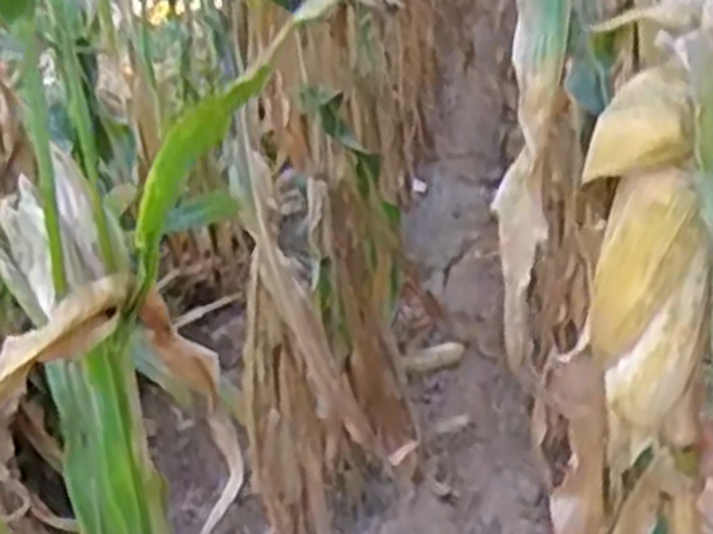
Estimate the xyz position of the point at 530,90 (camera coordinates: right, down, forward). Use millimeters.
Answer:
(161, -164, 1000)

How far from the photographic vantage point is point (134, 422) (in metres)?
1.231

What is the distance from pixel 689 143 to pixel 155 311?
632 mm

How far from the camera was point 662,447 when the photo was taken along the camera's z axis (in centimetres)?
115.5

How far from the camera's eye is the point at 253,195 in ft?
6.336

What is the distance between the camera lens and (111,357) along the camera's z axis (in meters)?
1.168

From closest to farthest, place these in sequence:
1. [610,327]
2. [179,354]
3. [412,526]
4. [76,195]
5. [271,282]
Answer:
[610,327] < [76,195] < [179,354] < [271,282] < [412,526]

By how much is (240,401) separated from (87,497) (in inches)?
40.68

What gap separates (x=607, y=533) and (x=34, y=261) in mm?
697

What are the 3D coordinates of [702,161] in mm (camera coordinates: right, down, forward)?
(246, -75, 772)

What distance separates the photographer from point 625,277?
86.7 cm

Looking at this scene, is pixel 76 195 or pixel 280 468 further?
pixel 280 468

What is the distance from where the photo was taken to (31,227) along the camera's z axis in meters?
1.152

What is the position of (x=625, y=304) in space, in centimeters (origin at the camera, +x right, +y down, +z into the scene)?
(21.6, 3.0, 86.9)

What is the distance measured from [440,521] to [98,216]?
196.4 centimetres

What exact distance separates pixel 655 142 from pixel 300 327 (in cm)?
129.2

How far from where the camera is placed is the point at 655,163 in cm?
81.5

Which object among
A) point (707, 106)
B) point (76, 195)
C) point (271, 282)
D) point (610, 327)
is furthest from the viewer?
point (271, 282)

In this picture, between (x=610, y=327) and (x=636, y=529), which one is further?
(x=636, y=529)

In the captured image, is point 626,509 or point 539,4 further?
point 626,509

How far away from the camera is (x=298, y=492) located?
218.6 centimetres

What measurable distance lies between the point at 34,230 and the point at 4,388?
46.8 centimetres

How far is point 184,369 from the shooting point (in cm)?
132.9
